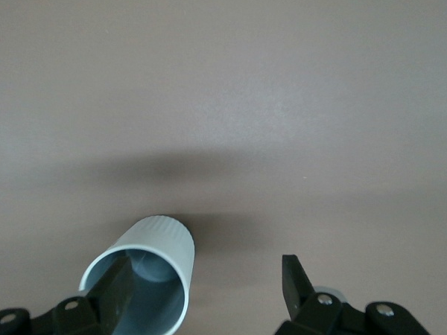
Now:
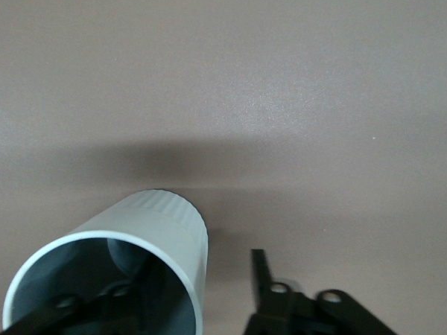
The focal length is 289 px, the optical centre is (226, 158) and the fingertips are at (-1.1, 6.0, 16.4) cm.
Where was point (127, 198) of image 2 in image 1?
[140, 223]
